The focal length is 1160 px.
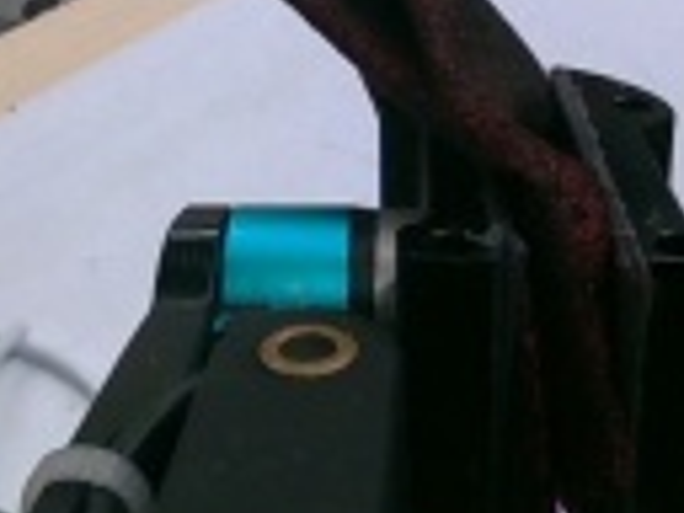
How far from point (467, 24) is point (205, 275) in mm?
30

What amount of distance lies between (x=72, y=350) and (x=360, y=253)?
0.313m

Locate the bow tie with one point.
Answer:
[446,45]

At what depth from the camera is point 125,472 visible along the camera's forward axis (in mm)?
70

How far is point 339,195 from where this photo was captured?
0.441m

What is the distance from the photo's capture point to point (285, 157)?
45.5 cm

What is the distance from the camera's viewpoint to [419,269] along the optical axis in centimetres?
8.4

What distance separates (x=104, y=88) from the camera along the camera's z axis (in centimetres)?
48.2

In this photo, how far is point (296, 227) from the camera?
0.293 feet

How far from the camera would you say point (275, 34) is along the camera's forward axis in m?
0.512

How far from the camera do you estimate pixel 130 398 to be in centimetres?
7.8

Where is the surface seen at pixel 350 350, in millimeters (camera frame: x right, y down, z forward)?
(1, 5, 72)

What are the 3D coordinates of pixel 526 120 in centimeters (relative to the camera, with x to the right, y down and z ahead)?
(1.5, -1.1, 9.5)
